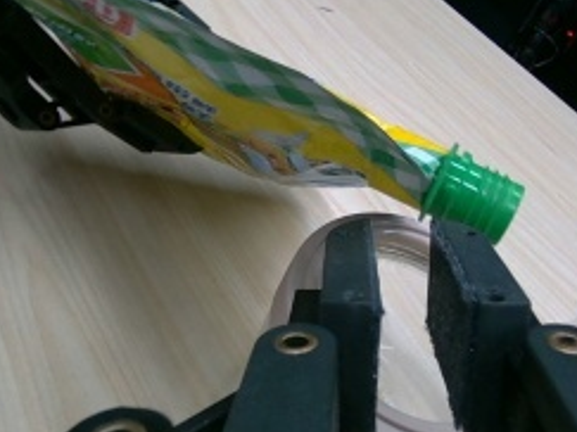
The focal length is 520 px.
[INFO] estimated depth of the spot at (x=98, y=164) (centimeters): 27.9
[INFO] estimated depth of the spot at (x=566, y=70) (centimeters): 177.1
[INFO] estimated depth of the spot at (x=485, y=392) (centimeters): 7.4
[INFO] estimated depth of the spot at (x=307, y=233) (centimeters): 28.6
